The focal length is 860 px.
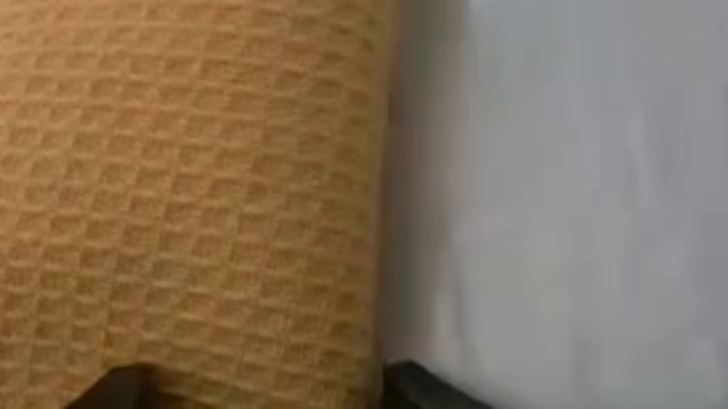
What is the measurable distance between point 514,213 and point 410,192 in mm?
14

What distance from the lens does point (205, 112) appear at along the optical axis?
109 mm

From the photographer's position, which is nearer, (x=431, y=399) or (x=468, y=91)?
(x=431, y=399)

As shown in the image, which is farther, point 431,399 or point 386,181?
point 386,181

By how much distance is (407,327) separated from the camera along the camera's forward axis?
11.7cm

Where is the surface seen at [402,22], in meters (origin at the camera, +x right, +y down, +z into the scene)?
(0.005, -0.026, 0.131)

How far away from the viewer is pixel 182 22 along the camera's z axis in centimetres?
11.3

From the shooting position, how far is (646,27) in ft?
0.388

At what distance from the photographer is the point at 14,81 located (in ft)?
0.381

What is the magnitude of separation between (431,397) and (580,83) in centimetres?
4.7

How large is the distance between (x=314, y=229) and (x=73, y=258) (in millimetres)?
32

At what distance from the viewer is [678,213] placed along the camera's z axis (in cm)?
11.0

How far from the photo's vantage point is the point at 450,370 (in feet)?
0.372

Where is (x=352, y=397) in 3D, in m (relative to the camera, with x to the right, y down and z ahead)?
(-0.002, 0.023, 0.104)

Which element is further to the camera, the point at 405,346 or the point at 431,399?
the point at 405,346

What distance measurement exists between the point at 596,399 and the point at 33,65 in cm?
8.5

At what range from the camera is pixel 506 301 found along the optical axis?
11.4cm

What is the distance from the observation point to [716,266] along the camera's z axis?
10.7 centimetres

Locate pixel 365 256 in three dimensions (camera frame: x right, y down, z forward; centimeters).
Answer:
(0.0, 0.7, 11.1)
